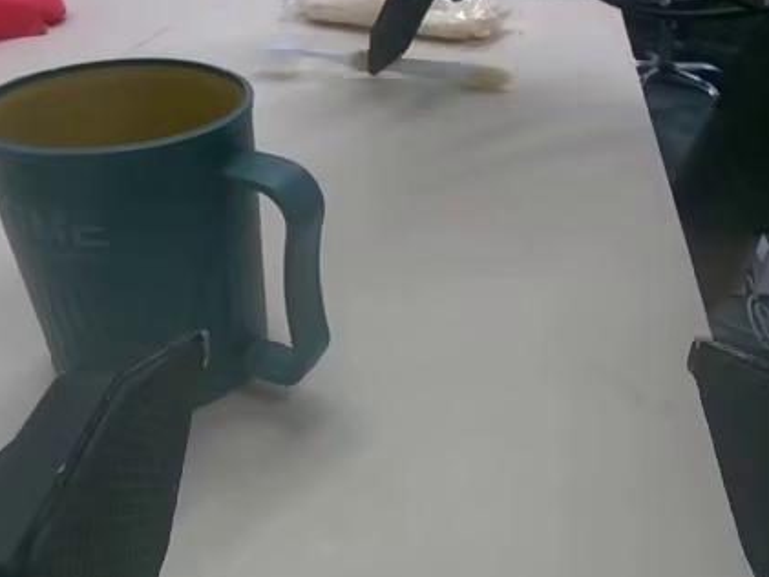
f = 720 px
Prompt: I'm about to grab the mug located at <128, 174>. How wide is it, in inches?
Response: Around 4 in, I'd say.

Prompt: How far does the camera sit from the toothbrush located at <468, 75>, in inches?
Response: About 21 in.

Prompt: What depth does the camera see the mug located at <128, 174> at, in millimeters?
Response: The depth is 183 mm.

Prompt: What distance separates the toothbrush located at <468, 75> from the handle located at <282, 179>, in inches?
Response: That's roughly 15 in.

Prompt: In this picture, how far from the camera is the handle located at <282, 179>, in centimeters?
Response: The depth is 20 cm.

